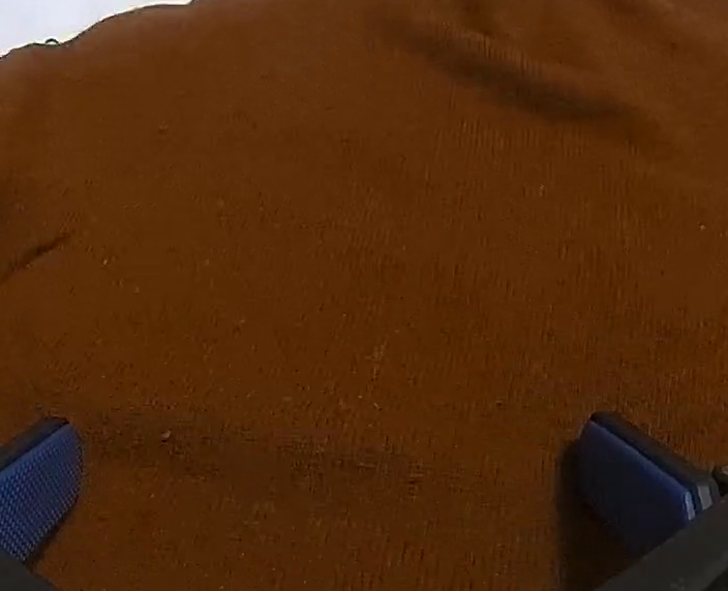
The distance between the camera and pixel x=325, y=318 comes out to 15.2 cm.
Pixel x=236, y=452 lies at roughly 13.1 cm from the camera.
Looking through the camera, pixel x=95, y=177 is about 18.7 cm away.
Measured in 3D, the distance from pixel x=95, y=177 to pixel x=476, y=577 is 13.3 cm.
Pixel x=601, y=362 sits 14.1 cm from the camera.
The distance separating pixel x=17, y=125 and pixel x=601, y=362 is roughly 17.0 cm.
Seen from the camera, of pixel x=17, y=125 and pixel x=244, y=438 the further one is pixel x=17, y=125.
